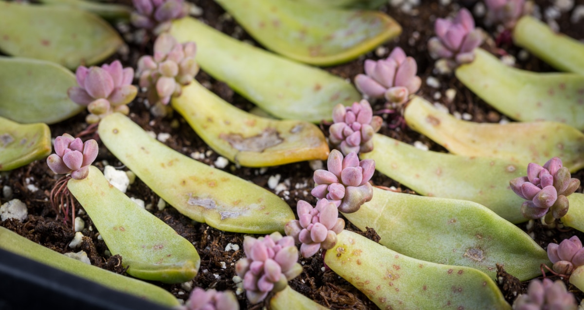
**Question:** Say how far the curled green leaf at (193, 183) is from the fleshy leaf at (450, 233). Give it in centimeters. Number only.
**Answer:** 5.6

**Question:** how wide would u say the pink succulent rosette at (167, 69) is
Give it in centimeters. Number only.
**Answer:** 1.3

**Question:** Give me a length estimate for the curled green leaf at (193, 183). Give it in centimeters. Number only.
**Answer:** 4.6

